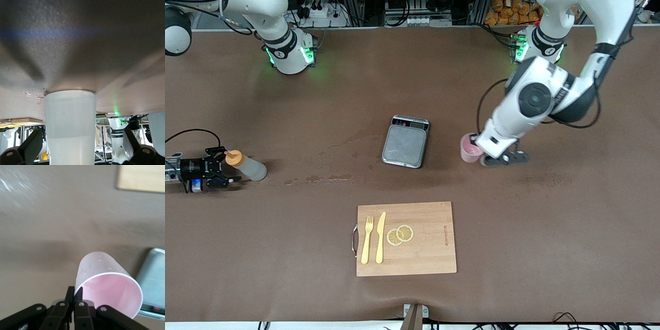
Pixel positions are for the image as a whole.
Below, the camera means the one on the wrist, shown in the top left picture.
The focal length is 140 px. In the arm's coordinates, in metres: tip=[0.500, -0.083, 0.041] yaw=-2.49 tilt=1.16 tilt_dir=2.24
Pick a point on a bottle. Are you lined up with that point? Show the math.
Bottle: pixel (70, 126)
Spot straight below the gripper: (83, 130)
Error right in the picture ≈ -0.014 m
Error up in the picture ≈ 0.006 m
Picture right, in the arm's axes = (cos(yaw), sin(yaw)) = (cos(-2.49), sin(-2.49)) = (-0.795, -0.606)
Picture up, in the arm's axes = (-sin(yaw), cos(yaw)) = (0.606, -0.795)
Move = error right × picture right + error up × picture up = -0.014 × (-0.795, -0.606) + 0.006 × (0.606, -0.795) = (0.015, 0.004) m
Target = tip + move = (0.500, -0.083) + (0.015, 0.004) = (0.515, -0.079) m
Distance to move = √(0.015² + 0.004²) = 0.016 m
Lined up (within 0.02 m)? 0.016 < 0.02, so yes
